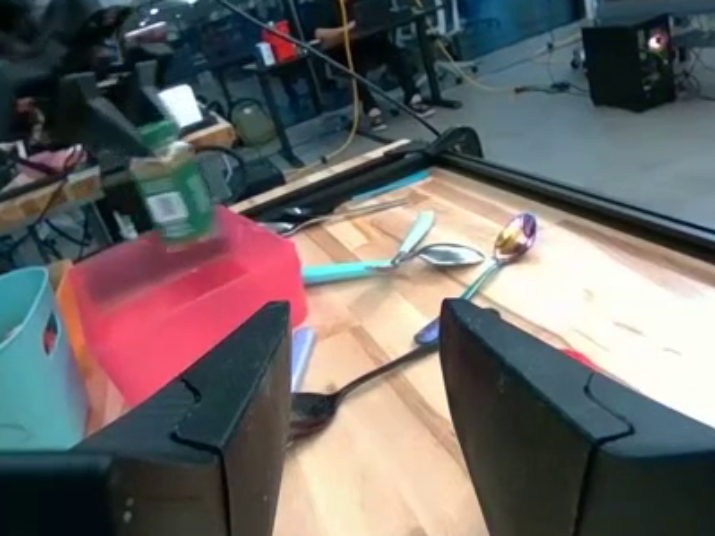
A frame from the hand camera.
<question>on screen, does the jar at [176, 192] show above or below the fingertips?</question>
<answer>Above.</answer>
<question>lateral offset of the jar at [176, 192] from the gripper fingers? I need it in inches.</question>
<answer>Left 5.2 inches.</answer>
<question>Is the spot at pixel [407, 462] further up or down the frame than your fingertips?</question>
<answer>Down.</answer>
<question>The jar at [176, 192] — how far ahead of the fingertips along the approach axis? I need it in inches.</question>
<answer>14.4 inches.</answer>
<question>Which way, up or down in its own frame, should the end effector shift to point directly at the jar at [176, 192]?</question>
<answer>Down.</answer>
